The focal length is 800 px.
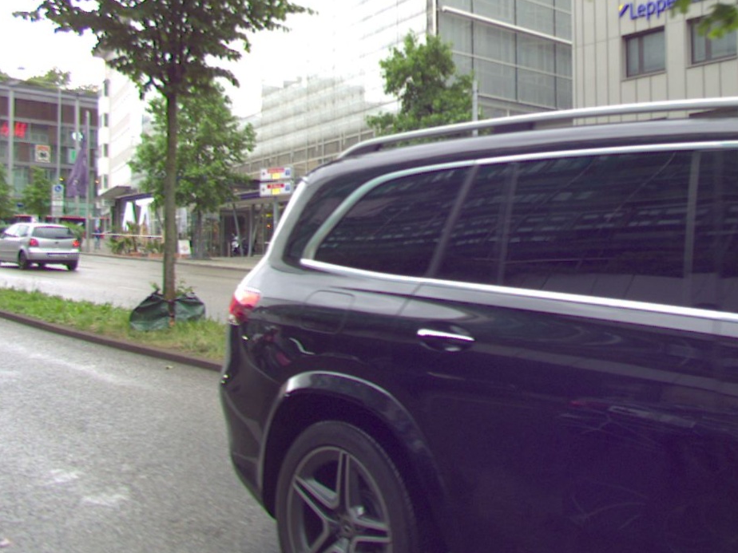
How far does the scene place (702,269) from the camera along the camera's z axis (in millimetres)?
1978

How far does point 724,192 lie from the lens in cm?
207

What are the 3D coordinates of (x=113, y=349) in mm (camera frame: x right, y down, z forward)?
(-2849, 777, 9628)

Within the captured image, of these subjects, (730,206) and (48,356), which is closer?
(730,206)

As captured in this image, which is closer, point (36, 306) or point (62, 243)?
point (36, 306)

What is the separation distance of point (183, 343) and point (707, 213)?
794 cm

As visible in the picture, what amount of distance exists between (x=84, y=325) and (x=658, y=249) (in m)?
9.94

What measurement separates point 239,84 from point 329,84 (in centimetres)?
3171

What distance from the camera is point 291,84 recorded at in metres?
46.9

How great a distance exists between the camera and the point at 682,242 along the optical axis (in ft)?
6.71

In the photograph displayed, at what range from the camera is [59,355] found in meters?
9.61

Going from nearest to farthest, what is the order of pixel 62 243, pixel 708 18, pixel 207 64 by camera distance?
1. pixel 708 18
2. pixel 207 64
3. pixel 62 243

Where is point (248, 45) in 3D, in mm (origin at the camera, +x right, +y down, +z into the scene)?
(-1760, -3361, 12038)

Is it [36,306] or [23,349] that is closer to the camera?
[23,349]

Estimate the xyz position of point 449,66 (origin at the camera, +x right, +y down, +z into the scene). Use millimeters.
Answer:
(2484, -6325, 24212)

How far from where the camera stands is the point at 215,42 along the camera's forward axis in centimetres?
1033

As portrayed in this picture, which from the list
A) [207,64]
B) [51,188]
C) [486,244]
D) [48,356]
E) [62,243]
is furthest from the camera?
[51,188]

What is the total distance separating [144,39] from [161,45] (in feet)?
0.70

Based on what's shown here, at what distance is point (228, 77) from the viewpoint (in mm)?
10707

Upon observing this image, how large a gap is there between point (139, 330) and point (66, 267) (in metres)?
17.2

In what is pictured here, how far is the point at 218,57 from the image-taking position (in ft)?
35.1

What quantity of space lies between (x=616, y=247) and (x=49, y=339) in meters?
9.67

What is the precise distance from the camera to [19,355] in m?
9.55
